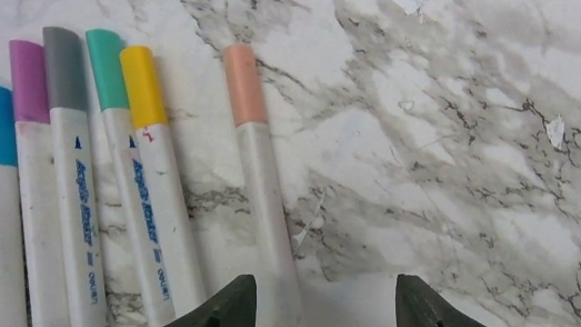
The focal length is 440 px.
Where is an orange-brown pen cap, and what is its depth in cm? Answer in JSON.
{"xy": [239, 59], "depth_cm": 16.8}
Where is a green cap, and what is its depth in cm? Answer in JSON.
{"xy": [106, 46], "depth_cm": 16.4}
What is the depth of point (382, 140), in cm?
18.3
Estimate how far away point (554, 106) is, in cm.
18.7
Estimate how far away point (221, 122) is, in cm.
17.8
